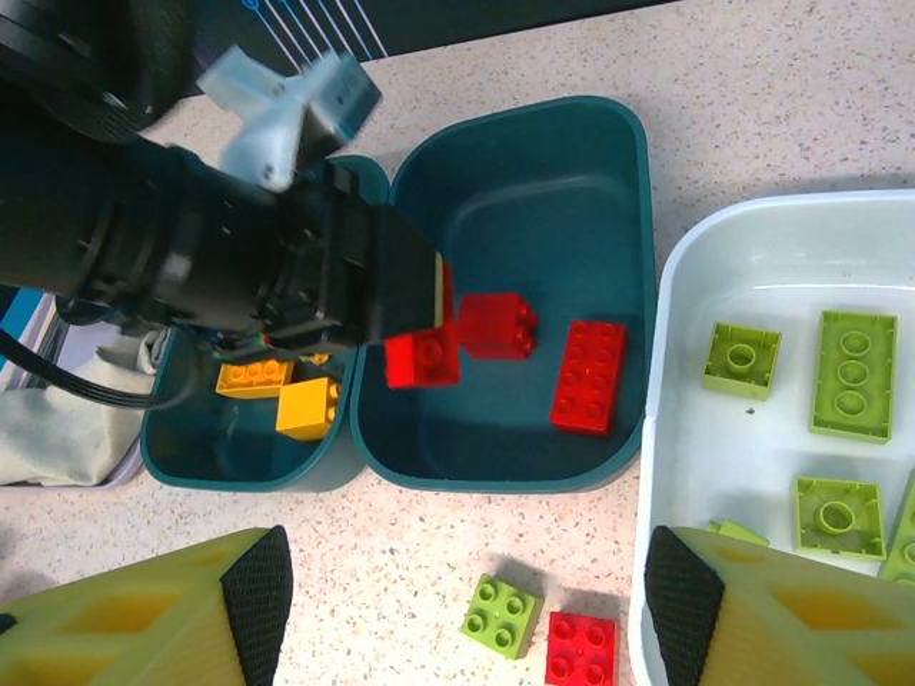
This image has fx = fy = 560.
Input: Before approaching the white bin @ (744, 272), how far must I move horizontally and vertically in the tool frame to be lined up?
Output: Right: 15.0 cm, down: 2.3 cm
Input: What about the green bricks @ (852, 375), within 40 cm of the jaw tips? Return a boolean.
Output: True
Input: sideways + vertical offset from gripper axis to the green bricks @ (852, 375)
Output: Right: 19.0 cm, down: 5.9 cm
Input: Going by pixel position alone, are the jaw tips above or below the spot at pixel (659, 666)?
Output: Above
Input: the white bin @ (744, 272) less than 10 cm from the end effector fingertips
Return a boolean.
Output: False
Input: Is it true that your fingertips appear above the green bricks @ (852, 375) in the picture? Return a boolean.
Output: False
